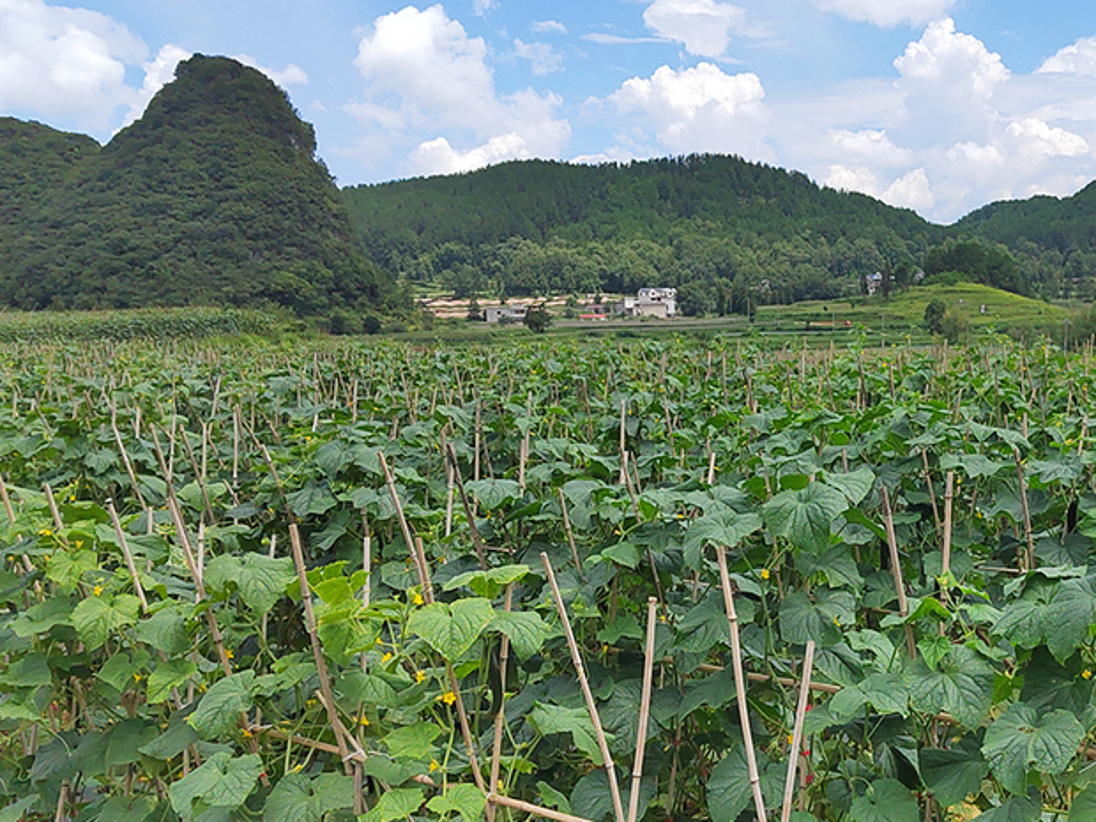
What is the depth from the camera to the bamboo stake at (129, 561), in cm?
231.4
